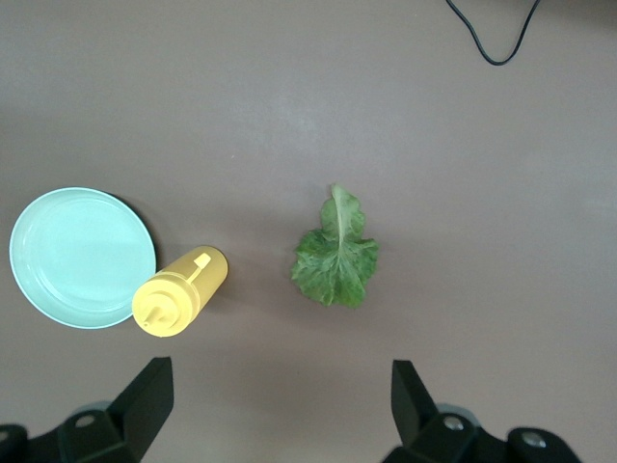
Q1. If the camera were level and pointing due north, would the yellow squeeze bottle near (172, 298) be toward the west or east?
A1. west

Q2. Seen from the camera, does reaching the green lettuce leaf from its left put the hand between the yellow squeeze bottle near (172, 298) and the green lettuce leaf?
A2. yes

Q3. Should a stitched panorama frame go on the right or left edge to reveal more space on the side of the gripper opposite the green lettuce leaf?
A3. left

